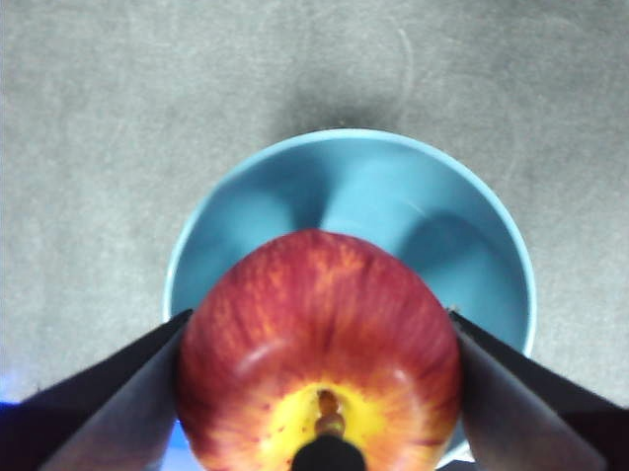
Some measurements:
Estimate how far from the lens the grey table at (96, 117) is. Use meters.
0.200 m
What's the range from the camera to point (48, 310)? Use meters.
0.212 m
